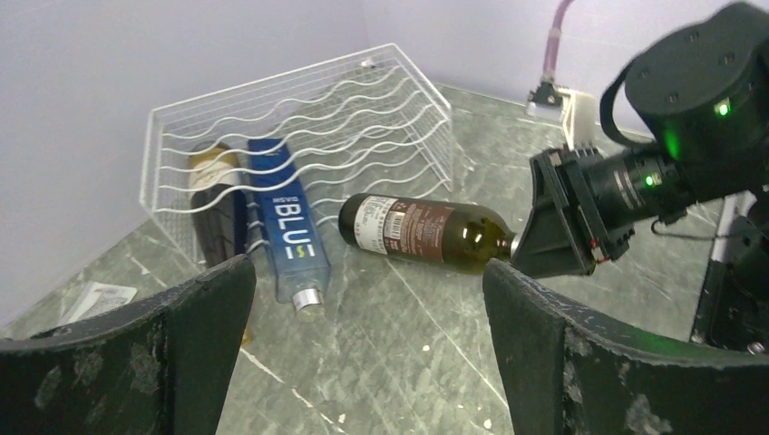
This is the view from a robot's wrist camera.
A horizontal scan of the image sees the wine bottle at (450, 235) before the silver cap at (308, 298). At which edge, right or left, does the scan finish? left
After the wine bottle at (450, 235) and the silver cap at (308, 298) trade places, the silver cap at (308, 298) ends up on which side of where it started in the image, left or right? right
